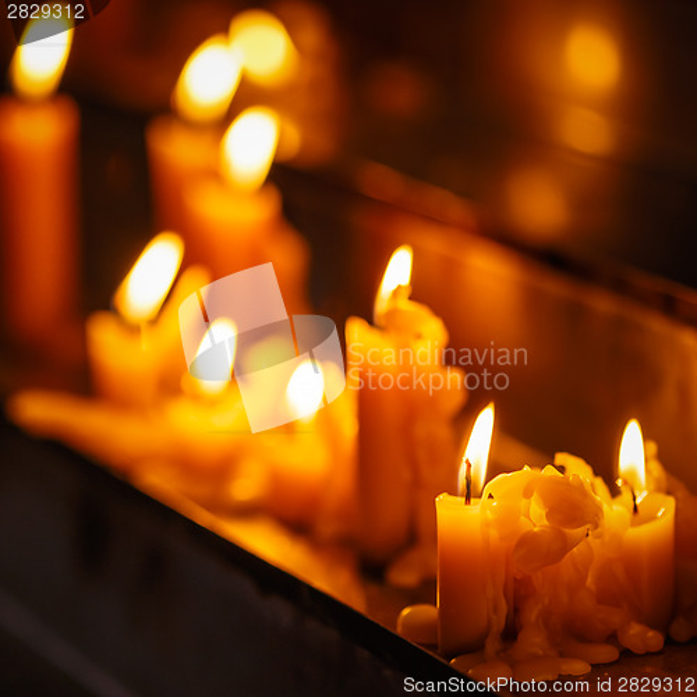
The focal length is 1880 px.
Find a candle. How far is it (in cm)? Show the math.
Pixel: (402, 423)
Edges: (402, 247), (402, 581)
Size in the image = 581 − 247 = 334 px
Real size ≈ 10.3 cm
Depth = focal length × real size ÷ size in the image = 1880 × 10.3 ÷ 334 = 58.0 cm
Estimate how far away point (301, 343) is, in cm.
69.5
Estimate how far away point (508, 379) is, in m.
0.68
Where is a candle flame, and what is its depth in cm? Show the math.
Pixel: (477, 452)
Edges: (463, 495), (492, 402)
Size in the image = √((492 − 463)² + (495 − 402)²) = 97 px
Real size ≈ 2.8 cm
Depth = focal length × real size ÷ size in the image = 1880 × 2.8 ÷ 97 = 54.3 cm
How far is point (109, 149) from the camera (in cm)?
82.4
